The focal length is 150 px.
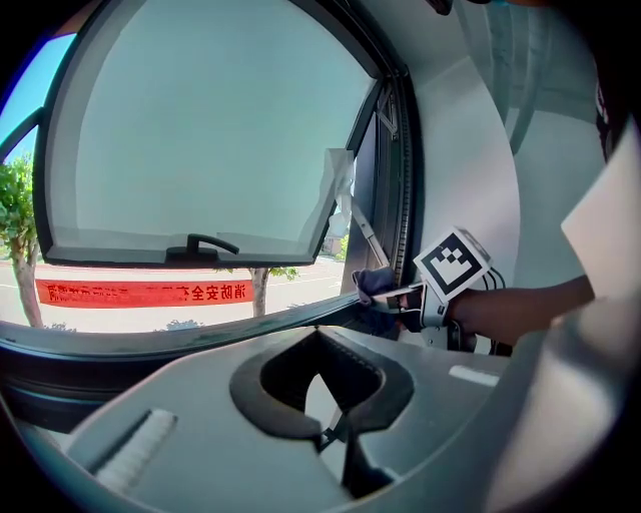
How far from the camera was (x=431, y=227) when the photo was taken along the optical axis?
1.093 ft

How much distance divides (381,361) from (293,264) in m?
0.47

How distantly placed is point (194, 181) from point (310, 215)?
0.34 m

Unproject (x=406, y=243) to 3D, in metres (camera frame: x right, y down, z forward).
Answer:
(0.216, -0.027, 0.343)

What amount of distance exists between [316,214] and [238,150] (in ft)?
1.00

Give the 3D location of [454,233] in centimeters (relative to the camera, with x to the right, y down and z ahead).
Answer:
(15.8, -2.4, 14.1)

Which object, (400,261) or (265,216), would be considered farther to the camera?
(265,216)

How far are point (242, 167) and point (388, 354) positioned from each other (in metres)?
0.41

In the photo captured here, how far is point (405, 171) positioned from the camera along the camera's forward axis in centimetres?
34.0

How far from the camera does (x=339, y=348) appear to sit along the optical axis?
8.0 cm

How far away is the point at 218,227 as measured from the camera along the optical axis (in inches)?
13.12

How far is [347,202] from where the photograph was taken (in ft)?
1.48

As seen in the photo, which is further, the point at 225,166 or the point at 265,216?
the point at 265,216

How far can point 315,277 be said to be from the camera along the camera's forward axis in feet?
12.50

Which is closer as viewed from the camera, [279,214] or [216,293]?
[279,214]

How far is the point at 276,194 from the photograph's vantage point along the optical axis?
39.5 centimetres

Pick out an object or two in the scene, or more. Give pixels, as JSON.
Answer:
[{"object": "red banner", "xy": [141, 293]}]

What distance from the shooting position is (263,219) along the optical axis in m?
0.40
